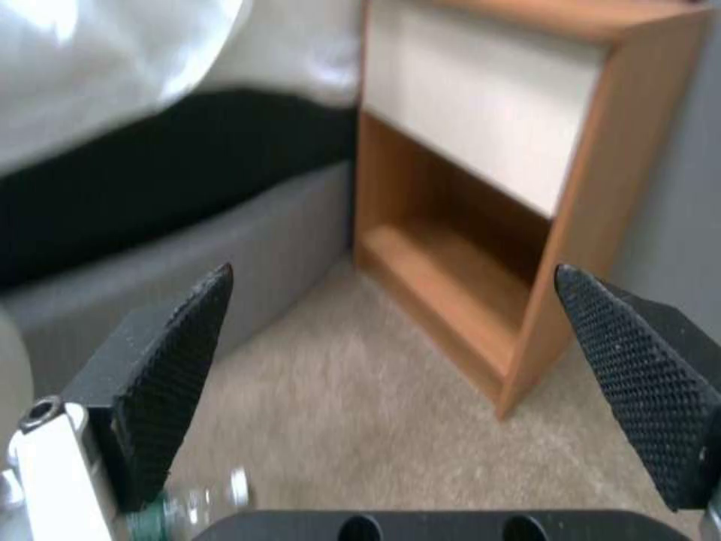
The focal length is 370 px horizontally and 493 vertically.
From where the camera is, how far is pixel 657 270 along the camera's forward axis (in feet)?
1.958

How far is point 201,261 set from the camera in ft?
1.780

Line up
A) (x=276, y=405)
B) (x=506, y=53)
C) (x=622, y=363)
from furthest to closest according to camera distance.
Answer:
(x=276, y=405)
(x=506, y=53)
(x=622, y=363)

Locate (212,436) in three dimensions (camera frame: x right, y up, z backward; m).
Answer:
(-0.222, -0.185, -0.533)

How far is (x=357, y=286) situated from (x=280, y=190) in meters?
0.222

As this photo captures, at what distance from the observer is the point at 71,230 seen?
1.439ft

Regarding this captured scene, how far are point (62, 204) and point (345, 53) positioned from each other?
0.429 m

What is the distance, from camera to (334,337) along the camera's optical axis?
671mm

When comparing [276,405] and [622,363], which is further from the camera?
[276,405]

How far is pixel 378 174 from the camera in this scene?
72.8 centimetres

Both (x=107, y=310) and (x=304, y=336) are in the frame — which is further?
(x=304, y=336)

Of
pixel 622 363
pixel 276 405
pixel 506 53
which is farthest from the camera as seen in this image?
pixel 276 405

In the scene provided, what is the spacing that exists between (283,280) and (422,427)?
32.0cm

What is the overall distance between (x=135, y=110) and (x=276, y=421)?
14.50 inches

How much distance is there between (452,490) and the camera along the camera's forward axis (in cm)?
50.2

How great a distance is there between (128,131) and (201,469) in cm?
34.8

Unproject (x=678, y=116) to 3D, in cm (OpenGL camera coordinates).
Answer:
(47.0, 17.1, -52.4)

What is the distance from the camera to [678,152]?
53.7 cm

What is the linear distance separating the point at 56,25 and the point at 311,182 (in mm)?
395

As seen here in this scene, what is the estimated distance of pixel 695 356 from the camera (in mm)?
75

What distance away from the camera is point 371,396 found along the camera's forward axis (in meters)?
0.593

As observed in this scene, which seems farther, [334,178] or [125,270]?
[334,178]

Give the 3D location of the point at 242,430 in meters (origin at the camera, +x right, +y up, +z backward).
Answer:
(-0.180, -0.181, -0.543)
